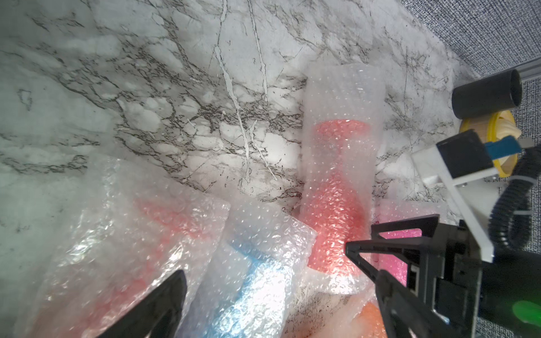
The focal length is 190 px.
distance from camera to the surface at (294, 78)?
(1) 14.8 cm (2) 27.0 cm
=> (2)
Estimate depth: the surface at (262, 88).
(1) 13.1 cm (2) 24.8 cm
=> (2)
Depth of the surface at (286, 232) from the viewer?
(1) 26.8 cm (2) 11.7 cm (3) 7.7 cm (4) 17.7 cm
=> (4)
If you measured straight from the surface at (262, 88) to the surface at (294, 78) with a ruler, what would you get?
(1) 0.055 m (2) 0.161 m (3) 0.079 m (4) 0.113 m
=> (1)
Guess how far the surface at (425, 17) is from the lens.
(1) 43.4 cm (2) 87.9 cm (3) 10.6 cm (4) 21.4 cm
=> (1)
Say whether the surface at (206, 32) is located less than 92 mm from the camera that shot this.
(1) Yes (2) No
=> (2)
